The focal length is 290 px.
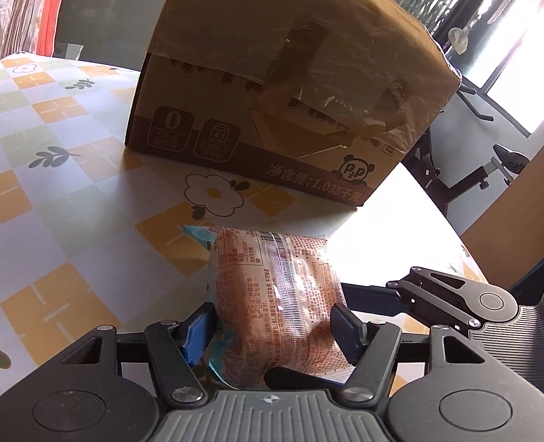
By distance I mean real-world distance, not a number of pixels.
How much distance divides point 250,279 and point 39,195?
170 millimetres

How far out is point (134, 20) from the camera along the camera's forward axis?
992 millimetres

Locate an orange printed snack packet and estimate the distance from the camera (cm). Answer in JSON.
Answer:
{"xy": [278, 300], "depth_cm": 13.8}

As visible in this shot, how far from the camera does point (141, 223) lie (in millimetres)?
195

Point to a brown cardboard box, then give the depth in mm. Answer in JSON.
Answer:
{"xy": [278, 94], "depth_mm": 227}

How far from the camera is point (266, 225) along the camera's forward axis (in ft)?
0.85

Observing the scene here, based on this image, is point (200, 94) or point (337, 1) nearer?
point (337, 1)

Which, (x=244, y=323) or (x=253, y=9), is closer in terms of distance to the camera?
(x=244, y=323)

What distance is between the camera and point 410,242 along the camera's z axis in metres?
0.38

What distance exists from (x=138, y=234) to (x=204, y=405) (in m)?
0.16

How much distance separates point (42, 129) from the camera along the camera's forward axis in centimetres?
20.6

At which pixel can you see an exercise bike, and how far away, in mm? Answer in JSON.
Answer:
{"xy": [492, 164], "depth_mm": 1131}

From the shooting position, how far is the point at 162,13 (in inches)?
6.47

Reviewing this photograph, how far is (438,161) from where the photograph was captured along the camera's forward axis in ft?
5.35

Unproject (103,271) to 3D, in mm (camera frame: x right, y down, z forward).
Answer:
(-104, 29, 155)

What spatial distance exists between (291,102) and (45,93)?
0.30 m

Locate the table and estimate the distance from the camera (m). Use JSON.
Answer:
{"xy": [46, 172], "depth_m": 0.179}

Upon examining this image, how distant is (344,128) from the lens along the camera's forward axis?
0.26m

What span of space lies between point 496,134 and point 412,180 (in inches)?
49.49

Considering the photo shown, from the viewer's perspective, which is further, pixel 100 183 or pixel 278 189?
pixel 278 189

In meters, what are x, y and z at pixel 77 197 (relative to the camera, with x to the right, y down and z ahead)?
(-0.144, -0.020, 0.181)
